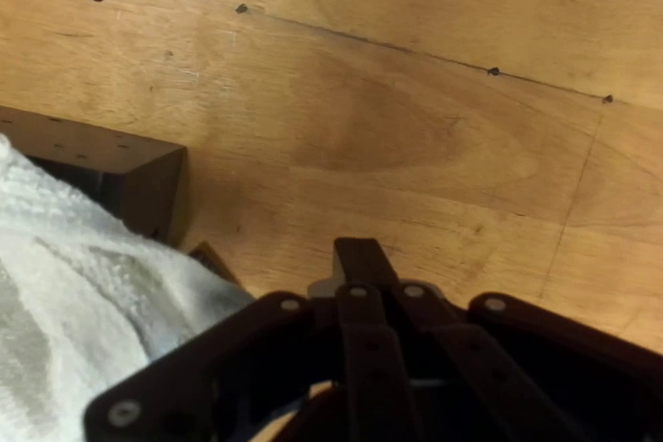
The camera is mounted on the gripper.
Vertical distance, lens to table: 28.1cm
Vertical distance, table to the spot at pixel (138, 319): 15.8cm
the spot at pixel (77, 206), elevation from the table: 15.4cm
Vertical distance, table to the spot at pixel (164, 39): 0.0cm
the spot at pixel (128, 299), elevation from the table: 15.7cm
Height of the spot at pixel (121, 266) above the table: 15.4cm
